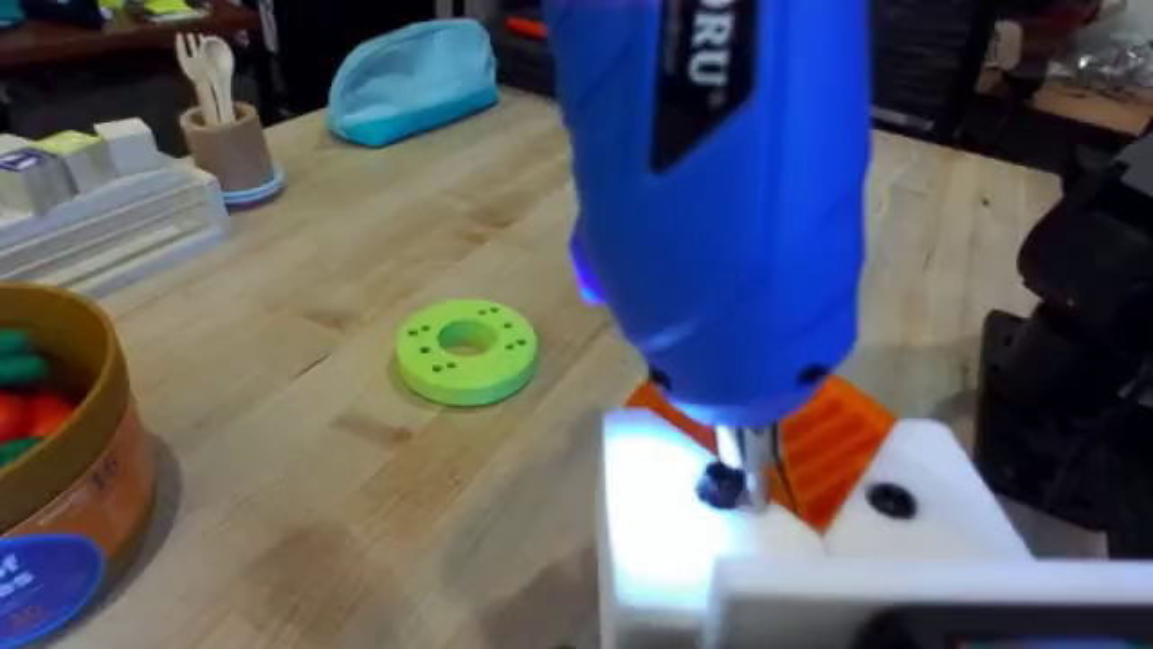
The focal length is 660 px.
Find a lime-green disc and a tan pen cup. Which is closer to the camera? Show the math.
Lime-green disc: pixel (465, 348), depth: about 43.2 cm
Tan pen cup: pixel (227, 146), depth: about 52.5 cm
Depths: 43.2 < 52.5
Closer: lime-green disc
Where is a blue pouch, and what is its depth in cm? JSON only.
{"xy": [415, 82], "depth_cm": 69.1}
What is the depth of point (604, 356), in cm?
44.3
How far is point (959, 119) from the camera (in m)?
1.55
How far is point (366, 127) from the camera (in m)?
0.66
